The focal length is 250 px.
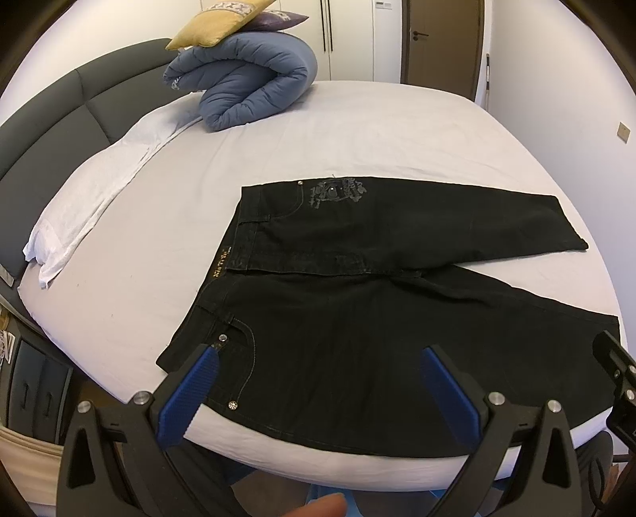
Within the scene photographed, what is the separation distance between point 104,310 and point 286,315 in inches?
12.98

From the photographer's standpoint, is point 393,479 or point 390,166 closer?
point 393,479

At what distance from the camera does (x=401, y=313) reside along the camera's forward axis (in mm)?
278

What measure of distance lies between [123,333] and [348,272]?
1.127ft

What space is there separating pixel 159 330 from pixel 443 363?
0.34m

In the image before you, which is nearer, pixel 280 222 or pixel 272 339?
pixel 272 339

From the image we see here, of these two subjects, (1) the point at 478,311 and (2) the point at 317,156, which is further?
(2) the point at 317,156

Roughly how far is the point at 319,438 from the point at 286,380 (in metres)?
0.07

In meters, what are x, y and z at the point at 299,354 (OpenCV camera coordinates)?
(-0.018, 0.087, 0.253)

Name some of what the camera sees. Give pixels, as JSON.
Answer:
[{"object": "grey headboard", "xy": [47, 132]}]

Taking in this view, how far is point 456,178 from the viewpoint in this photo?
0.45 metres

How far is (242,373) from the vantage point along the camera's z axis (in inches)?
9.54

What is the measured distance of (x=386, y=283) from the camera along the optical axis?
302mm

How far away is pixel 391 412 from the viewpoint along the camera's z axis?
210 mm

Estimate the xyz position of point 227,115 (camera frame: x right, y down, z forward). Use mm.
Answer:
(-287, -504, 656)

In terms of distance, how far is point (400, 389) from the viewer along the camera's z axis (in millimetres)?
223

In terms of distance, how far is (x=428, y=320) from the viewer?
270 mm

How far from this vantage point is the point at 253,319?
0.918 ft
